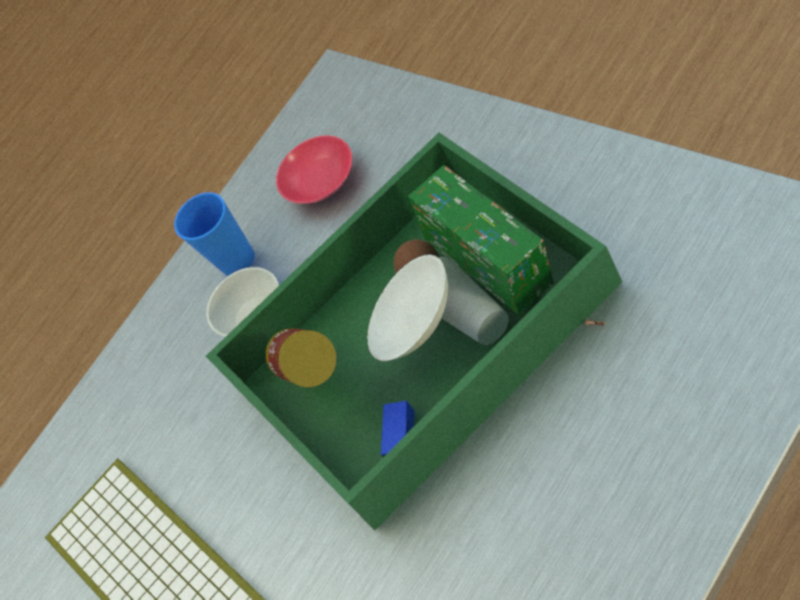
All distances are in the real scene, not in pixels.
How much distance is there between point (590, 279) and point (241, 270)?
47.5 cm

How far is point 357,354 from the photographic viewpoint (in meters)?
1.621

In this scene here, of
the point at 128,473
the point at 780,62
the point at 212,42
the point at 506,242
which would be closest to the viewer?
the point at 506,242

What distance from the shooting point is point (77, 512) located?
1.637 meters

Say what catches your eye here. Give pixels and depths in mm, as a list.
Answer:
- bowl (408,309): 1568 mm

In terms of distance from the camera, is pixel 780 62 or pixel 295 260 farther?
pixel 780 62

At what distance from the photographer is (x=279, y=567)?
59.32 inches

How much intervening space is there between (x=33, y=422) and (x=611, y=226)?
1.538m

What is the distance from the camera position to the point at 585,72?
104.22 inches

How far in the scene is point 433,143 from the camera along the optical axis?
1659 millimetres

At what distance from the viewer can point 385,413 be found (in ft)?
5.015

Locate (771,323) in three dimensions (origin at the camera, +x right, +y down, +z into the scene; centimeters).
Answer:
(39.9, 2.5, 143.6)

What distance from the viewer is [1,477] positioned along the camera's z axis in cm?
266.3

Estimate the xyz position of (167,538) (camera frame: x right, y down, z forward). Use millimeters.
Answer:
(-273, 280, 1569)

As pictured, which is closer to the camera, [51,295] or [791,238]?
[791,238]

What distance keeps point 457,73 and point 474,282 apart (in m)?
1.303

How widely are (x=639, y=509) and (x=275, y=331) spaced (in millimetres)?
517

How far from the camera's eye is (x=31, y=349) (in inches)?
111.17
